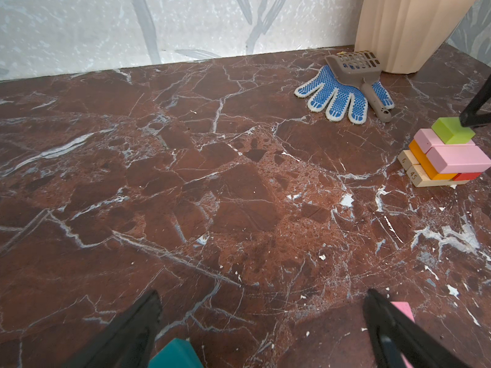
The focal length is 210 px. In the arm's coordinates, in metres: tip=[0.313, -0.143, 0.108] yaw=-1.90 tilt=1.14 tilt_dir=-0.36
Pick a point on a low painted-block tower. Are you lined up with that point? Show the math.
Low painted-block tower: at (445, 161)
Spot straight below the gripper: (252, 329)
Error right in the image ~ 0.219 m
Error up in the image ~ 0.146 m
Image right, in the arm's axes = (cos(yaw), sin(yaw)) = (cos(-1.90), sin(-1.90)) = (-0.323, -0.946)
Image up, in the arm's axes = (-sin(yaw), cos(yaw)) = (0.946, -0.323)
Move = error right * image right + error up * image up = 0.219 * (-0.323, -0.946) + 0.146 * (0.946, -0.323) = (0.067, -0.254) m
Goal = tip + move = (0.313, -0.143) + (0.067, -0.254) = (0.380, -0.397) m
Distance to move = sqrt(0.067**2 + (-0.254)**2) = 0.263 m
Lined up (within 0.02 m)? 0.263 >= 0.02, so no
